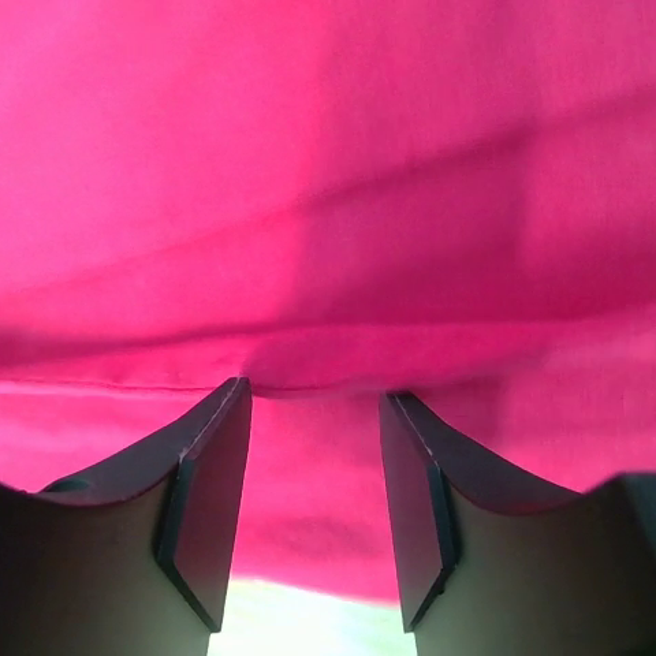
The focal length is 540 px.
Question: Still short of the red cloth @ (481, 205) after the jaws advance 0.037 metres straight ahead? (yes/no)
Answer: no

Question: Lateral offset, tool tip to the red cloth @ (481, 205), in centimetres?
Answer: right 4.0 centimetres

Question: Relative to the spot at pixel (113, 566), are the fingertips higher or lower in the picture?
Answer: higher

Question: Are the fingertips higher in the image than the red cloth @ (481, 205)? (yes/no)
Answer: no

